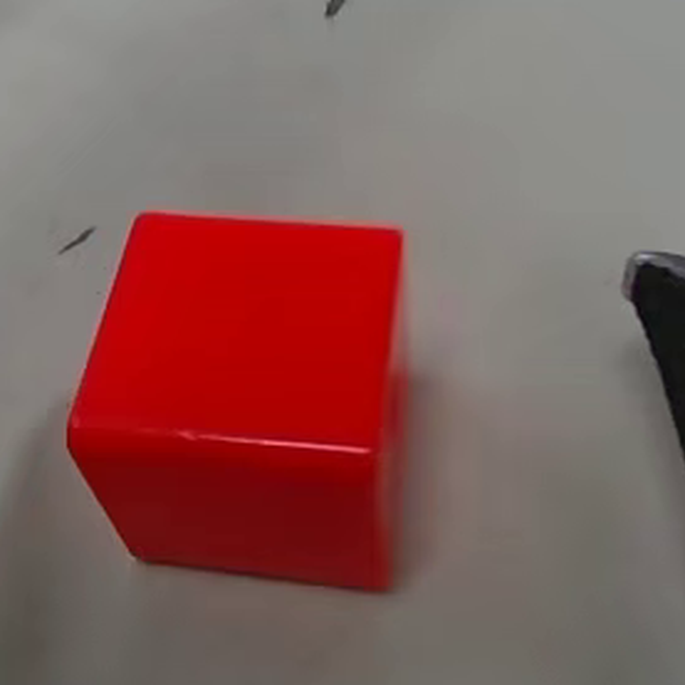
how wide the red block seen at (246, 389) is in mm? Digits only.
30
